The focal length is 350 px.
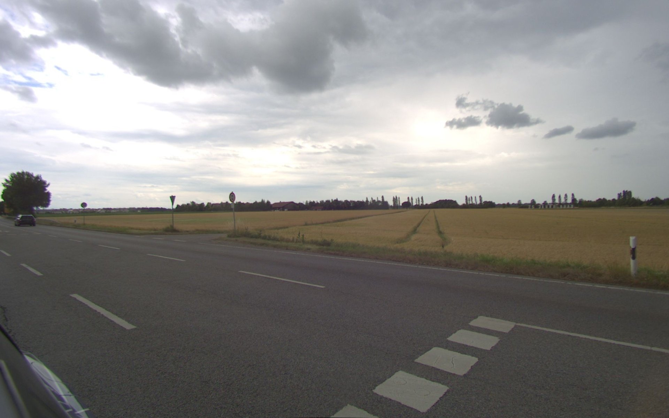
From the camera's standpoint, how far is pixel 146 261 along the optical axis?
10.8 m

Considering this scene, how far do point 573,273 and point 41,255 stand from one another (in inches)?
670

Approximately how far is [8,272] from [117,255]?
3828 mm

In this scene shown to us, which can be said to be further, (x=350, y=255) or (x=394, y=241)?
(x=394, y=241)

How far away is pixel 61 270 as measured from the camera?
30.2ft

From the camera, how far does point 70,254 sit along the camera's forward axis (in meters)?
13.1

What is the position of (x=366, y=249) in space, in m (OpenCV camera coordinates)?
(1.45, 1.62, 13.79)

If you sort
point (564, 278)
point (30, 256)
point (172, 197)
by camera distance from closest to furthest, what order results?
point (564, 278) → point (30, 256) → point (172, 197)

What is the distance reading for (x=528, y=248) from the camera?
14606 mm

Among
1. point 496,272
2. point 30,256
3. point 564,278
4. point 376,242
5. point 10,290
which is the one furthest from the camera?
point 376,242

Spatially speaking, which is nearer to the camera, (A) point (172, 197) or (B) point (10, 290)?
(B) point (10, 290)

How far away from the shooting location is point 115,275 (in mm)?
8418

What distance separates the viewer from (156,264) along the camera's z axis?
33.5 ft

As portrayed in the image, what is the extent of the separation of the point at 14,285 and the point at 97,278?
4.64 feet

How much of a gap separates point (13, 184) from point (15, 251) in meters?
87.1

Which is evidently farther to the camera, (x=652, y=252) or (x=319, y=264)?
(x=652, y=252)

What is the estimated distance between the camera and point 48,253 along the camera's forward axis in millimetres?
13792

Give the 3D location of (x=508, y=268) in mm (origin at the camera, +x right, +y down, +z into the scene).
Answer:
(4561, 1506, 8832)

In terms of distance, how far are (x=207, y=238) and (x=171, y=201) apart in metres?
6.66

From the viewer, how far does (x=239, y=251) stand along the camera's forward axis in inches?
554

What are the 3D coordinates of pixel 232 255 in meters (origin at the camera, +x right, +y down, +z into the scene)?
(-3.46, 1.67, 12.49)

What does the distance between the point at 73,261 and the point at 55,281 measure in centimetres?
399

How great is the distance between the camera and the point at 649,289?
6632mm
